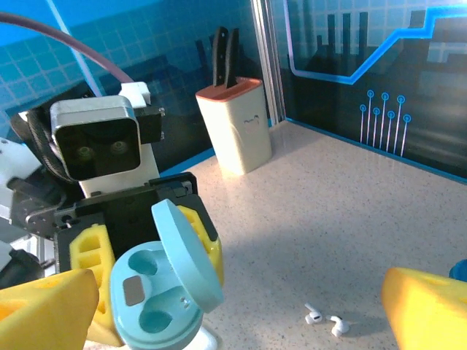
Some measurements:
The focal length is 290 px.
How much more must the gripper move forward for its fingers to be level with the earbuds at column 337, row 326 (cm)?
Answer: around 17.8 cm
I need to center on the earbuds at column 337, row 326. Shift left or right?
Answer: right
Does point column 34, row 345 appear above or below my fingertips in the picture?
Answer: below
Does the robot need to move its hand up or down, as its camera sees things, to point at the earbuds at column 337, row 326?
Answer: down
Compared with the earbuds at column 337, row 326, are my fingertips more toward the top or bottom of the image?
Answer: top
